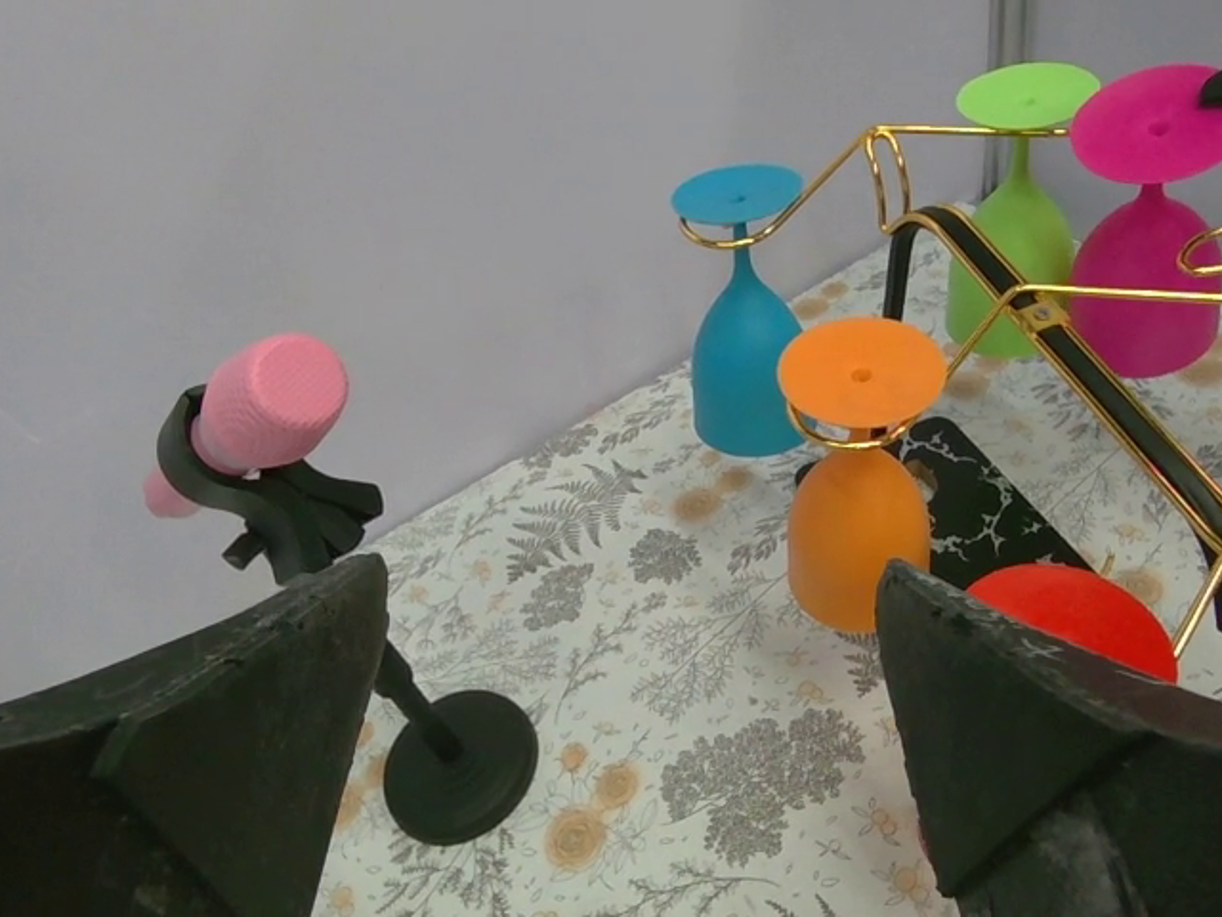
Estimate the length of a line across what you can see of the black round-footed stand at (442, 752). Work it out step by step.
Real size ≈ 10.1 cm
Opposite edges: (407, 831), (470, 690)
Apparent size = √((470 − 407)² + (831 − 690)²) = 154 px
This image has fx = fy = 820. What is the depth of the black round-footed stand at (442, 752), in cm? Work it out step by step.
Distance from the camera = focal length × real size / apparent size = 820 × 10.1 / 154 = 53.8 cm
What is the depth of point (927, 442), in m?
0.66
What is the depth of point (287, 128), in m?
0.56
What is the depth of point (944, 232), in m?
0.42
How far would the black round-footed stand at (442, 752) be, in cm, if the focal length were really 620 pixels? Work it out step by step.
Distance from the camera = focal length × real size / apparent size = 620 × 10.1 / 154 = 40.7 cm
